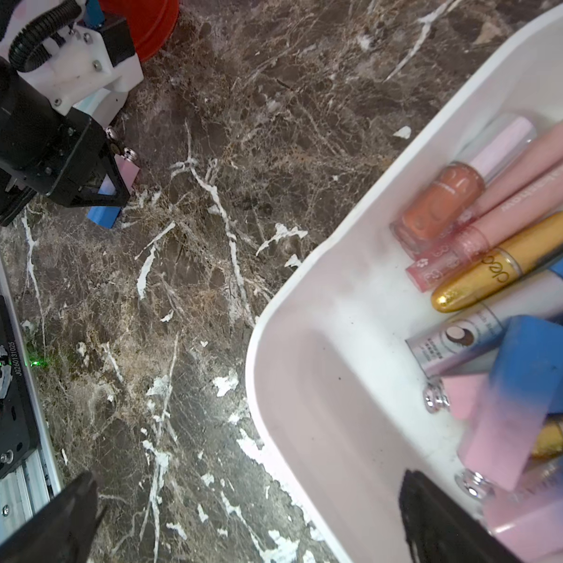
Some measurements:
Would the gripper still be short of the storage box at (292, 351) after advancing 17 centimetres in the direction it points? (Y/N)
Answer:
N
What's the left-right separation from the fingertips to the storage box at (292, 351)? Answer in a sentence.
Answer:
Seen from the wrist camera, the storage box at (292, 351) is offset from the fingertips by 2.7 centimetres to the right.
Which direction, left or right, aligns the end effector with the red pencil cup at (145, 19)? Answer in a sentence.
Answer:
To center on the red pencil cup at (145, 19), the arm must translate left.
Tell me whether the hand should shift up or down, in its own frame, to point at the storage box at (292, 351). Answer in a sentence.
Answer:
In gripper coordinates, the vertical direction toward the storage box at (292, 351) is down.
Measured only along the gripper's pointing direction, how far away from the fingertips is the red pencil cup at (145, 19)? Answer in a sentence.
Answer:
Counting only the direction the gripper points, the red pencil cup at (145, 19) is ahead of the jaw tips by 34.9 centimetres.
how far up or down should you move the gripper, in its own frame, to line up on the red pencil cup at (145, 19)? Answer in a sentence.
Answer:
The gripper's vertical error to the red pencil cup at (145, 19), expressed in its own frame, is 17.0 centimetres up.
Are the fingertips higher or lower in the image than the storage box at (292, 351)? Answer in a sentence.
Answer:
In the image, the fingertips appear lower than the storage box at (292, 351).
